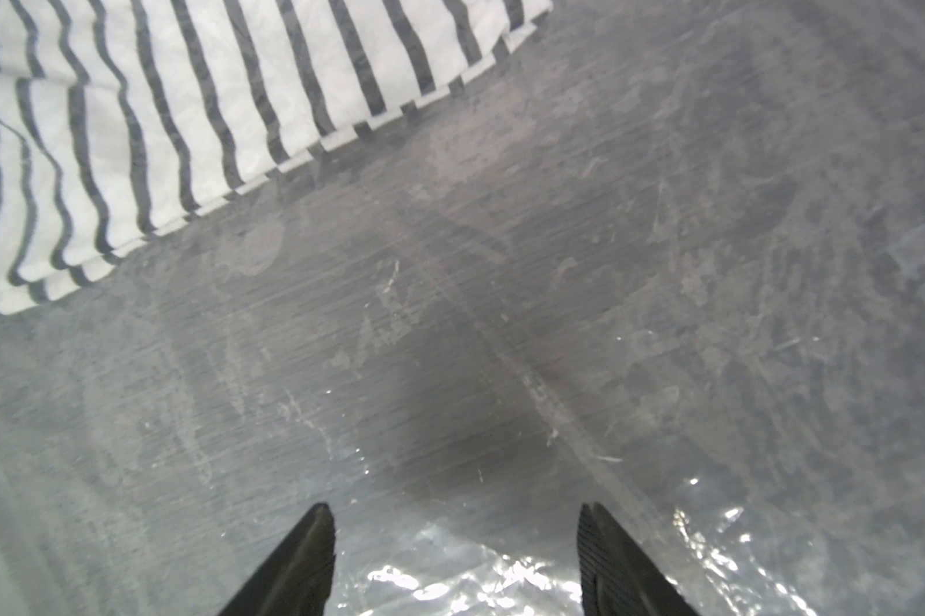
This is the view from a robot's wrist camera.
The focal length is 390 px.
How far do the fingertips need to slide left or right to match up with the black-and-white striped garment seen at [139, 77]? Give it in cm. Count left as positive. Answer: 13.1
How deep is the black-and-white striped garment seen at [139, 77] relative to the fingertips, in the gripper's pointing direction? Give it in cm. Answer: 11.0
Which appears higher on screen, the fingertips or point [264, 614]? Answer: the fingertips
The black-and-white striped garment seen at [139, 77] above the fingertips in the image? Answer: yes
